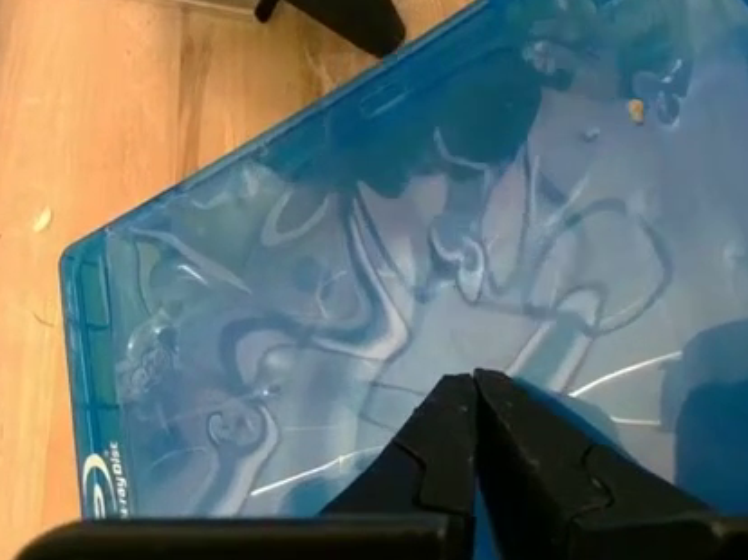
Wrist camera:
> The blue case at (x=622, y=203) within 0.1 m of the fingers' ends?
Yep.
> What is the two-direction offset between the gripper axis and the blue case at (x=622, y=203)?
0.035 m right and 0.028 m up.
